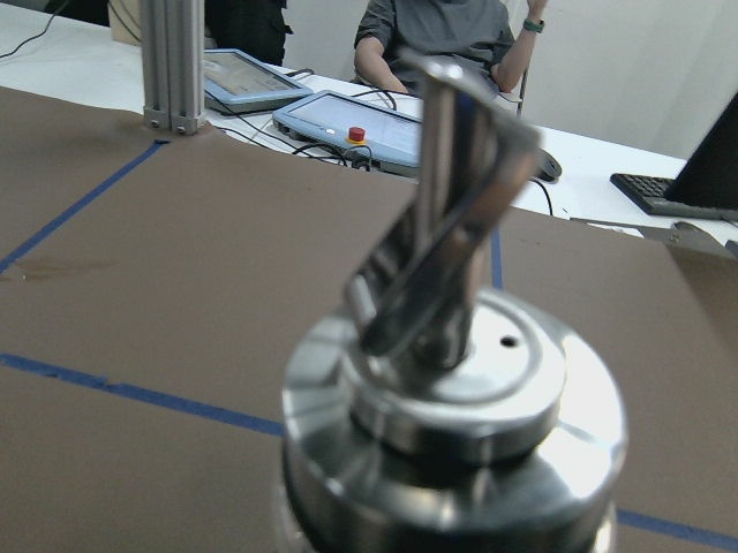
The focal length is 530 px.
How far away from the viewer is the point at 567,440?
14.8 centimetres

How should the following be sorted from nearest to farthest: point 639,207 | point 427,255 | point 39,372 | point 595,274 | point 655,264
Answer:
point 427,255 → point 39,372 → point 595,274 → point 655,264 → point 639,207

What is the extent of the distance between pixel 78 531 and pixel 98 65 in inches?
41.86

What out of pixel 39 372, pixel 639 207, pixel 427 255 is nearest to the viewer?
pixel 427 255

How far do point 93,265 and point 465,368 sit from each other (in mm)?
375

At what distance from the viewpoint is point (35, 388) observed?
0.33 m

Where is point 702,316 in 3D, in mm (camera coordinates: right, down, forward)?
(336, 42, 538)

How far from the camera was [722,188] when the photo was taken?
26.46 inches

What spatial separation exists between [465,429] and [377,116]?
97.5cm

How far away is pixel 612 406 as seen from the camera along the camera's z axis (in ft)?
0.52

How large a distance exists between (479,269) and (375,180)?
524 mm

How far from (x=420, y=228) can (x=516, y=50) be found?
1.85m

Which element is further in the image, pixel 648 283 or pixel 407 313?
pixel 648 283

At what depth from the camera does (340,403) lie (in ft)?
0.51

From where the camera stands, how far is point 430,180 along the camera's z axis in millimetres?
133

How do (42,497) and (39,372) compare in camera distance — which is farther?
(39,372)

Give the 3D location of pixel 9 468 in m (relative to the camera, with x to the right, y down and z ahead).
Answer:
(-0.194, 0.104, 0.285)

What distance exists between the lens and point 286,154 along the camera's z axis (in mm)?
660

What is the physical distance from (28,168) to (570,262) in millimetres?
566

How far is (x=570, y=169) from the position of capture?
1.08 m

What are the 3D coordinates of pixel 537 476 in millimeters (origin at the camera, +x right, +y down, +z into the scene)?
(44, 53, 140)

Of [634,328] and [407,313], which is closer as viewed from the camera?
[407,313]

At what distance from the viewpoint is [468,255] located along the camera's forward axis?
135mm
